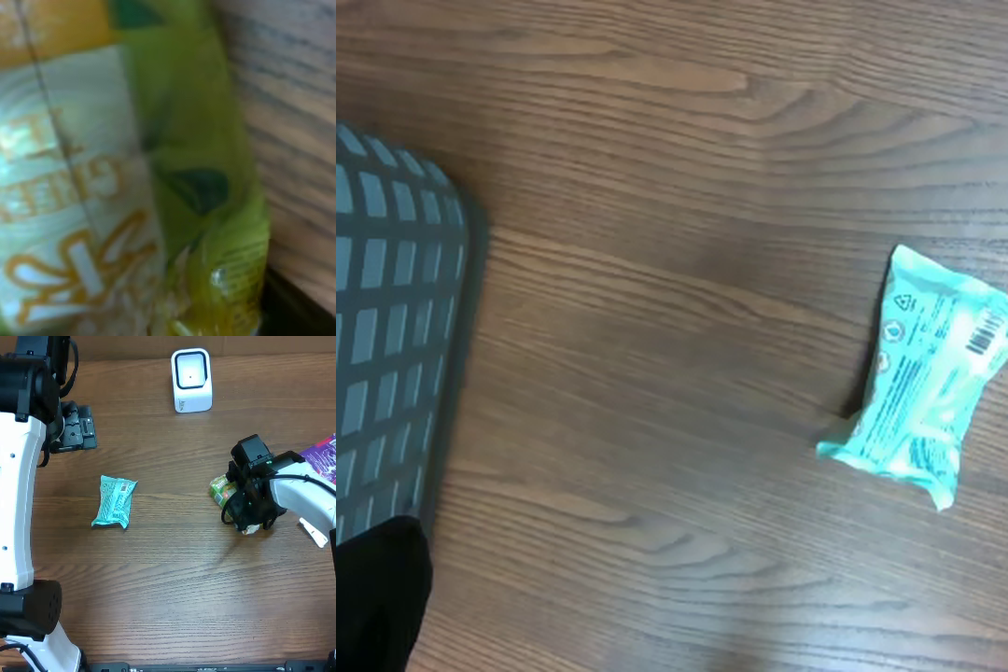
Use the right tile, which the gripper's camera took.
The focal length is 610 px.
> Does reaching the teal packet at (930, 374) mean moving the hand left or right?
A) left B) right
B) right
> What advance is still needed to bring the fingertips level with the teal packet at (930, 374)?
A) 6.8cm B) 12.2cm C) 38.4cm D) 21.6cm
D) 21.6cm
